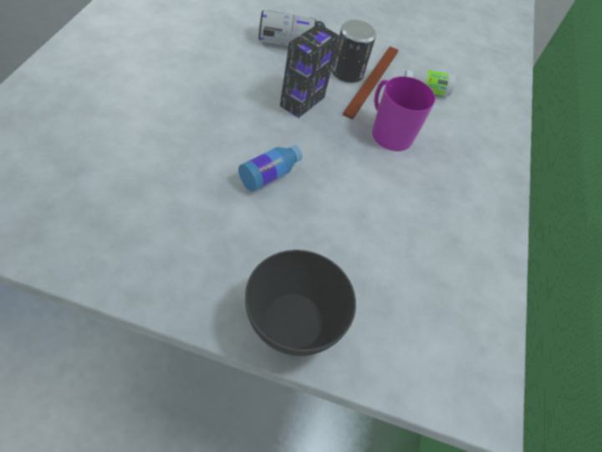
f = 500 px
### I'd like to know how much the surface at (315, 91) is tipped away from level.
90°.

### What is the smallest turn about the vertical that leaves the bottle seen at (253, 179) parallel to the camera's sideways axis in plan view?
40°.

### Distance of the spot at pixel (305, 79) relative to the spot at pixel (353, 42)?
0.160 m.

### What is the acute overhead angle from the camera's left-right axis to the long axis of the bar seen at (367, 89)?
63°.

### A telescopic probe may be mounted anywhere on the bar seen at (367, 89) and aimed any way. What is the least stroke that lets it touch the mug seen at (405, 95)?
0.033 m.

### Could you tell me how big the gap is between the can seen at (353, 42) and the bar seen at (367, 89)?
0.008 m.

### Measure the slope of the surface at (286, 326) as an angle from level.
0°.

